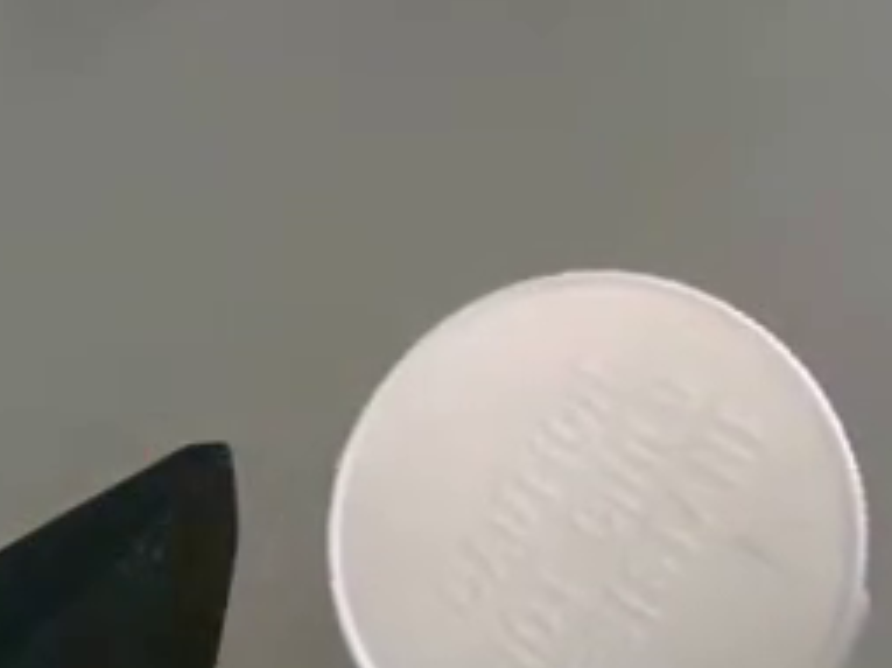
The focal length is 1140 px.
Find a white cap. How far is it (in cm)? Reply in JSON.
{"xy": [596, 512], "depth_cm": 9.3}
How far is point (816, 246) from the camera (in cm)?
16.8
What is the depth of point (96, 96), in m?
0.20
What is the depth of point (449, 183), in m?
0.18
